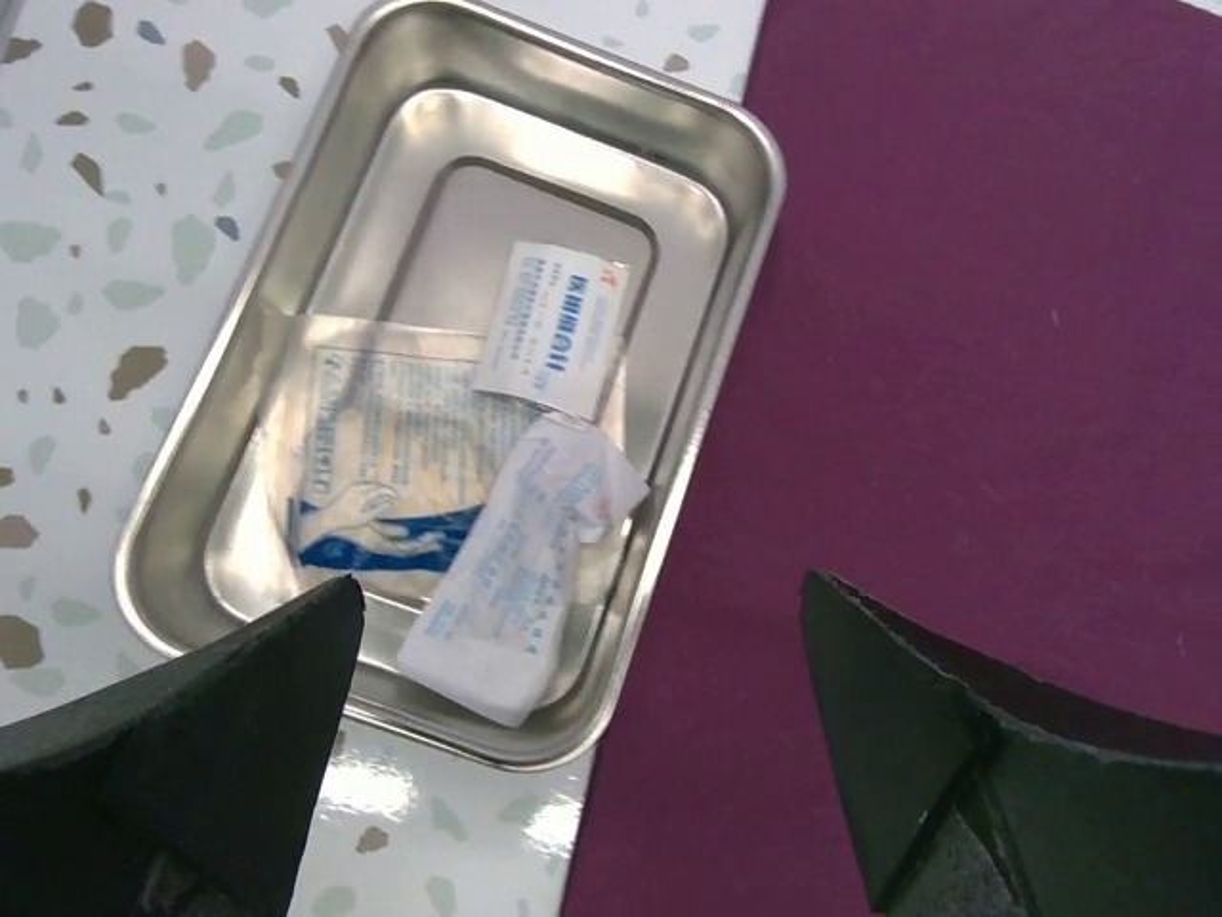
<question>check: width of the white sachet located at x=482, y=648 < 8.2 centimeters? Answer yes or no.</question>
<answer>yes</answer>
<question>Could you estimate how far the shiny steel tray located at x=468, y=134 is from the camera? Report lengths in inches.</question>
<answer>11.7 inches</answer>
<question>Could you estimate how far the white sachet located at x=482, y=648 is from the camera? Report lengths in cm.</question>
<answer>25.9 centimeters</answer>
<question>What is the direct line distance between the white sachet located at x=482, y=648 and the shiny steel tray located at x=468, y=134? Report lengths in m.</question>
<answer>0.201 meters</answer>
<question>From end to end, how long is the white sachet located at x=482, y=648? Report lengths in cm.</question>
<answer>10.9 centimeters</answer>
